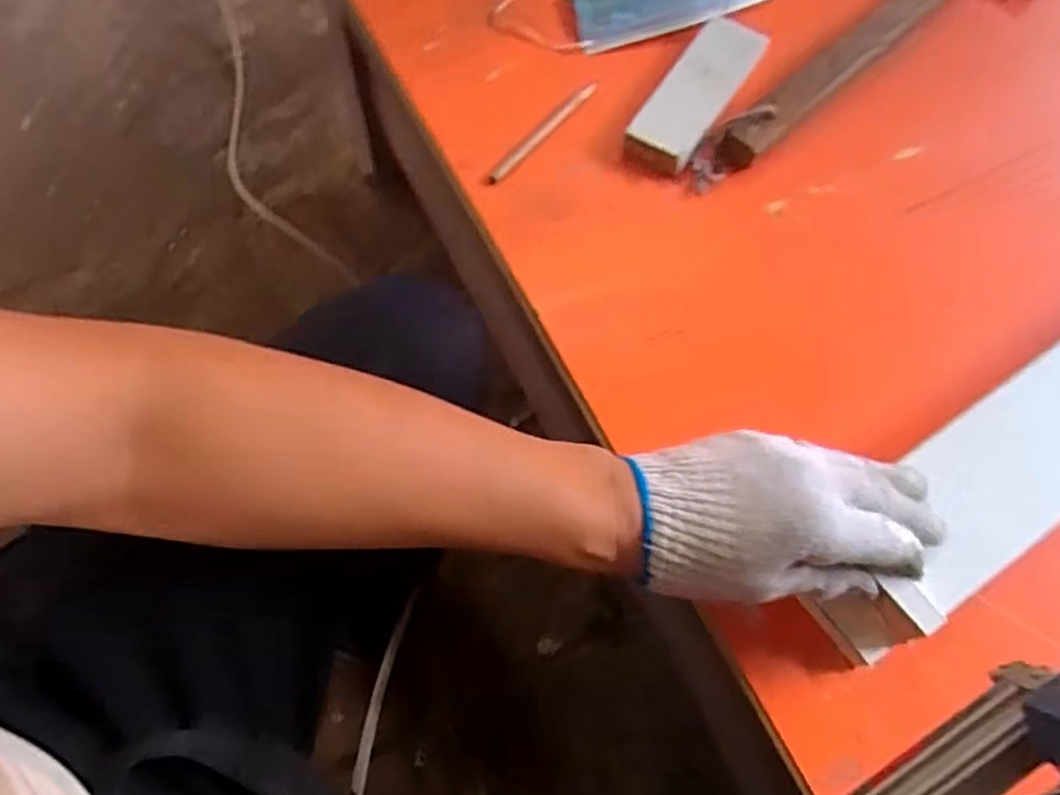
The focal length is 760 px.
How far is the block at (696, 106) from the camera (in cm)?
57.6
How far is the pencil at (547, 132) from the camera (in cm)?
57.3
